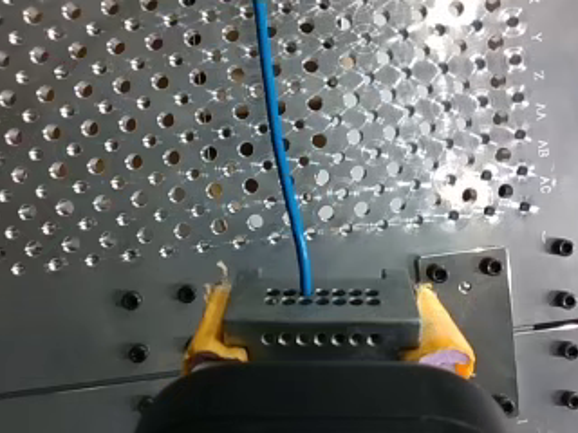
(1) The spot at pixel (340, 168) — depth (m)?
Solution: about 0.297 m
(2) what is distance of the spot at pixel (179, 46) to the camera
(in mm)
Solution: about 291 mm
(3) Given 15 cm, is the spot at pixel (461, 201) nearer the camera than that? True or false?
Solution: false
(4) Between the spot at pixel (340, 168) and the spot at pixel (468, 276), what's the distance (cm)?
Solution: about 9.3 cm
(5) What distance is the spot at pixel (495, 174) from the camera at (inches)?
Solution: about 11.7 in
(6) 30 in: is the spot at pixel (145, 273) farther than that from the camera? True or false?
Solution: false
